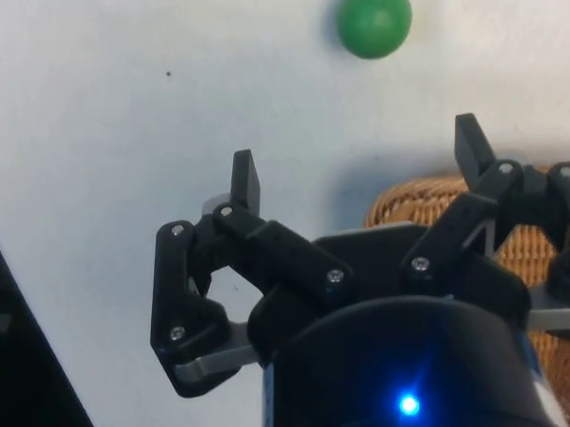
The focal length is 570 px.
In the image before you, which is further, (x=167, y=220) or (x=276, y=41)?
(x=167, y=220)

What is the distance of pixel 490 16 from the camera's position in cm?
34.0

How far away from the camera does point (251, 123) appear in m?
0.390

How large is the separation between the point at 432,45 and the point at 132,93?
194 millimetres

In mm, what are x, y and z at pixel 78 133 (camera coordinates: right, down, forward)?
(-144, -56, 403)

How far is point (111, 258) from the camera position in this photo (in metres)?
0.465

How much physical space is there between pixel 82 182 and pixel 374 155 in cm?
21.3

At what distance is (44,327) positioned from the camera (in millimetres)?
514

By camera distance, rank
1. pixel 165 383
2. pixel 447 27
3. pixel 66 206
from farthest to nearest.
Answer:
pixel 165 383 > pixel 66 206 > pixel 447 27

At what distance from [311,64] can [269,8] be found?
0.139ft

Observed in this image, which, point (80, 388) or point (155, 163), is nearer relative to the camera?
point (155, 163)

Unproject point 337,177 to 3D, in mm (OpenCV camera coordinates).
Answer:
(37, -26, 409)

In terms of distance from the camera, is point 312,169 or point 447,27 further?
point 312,169

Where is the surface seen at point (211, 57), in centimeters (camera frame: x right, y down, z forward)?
(-4.6, -9.9, 36.6)

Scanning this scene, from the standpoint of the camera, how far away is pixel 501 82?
0.362 meters

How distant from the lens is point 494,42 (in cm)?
34.9

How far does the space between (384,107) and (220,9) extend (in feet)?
0.394

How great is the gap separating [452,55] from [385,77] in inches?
1.64

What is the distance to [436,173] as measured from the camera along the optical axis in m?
0.401

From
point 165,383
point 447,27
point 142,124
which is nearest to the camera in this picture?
point 447,27

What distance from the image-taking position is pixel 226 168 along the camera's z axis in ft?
1.347

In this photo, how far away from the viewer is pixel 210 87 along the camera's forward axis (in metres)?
0.377

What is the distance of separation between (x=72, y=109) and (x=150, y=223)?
0.101 m
